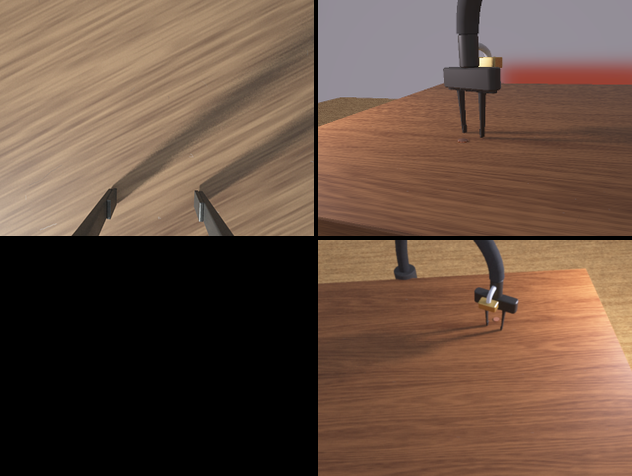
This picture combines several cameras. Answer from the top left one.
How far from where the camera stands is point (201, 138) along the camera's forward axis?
0.446ft

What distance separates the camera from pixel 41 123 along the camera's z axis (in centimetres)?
13.3

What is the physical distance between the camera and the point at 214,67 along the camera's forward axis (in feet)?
0.44

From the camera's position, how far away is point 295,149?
13.8cm

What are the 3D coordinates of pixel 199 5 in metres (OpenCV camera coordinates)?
(0.026, -0.067, 0.131)

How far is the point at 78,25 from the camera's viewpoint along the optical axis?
13.0cm

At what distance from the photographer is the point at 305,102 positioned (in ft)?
0.45

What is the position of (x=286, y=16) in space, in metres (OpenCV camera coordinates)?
(0.079, -0.062, 0.133)

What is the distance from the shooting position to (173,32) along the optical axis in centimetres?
13.2

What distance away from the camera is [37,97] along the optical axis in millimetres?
132

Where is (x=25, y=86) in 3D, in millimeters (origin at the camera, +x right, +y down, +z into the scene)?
(-79, -19, 131)

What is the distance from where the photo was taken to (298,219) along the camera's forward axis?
14.0cm
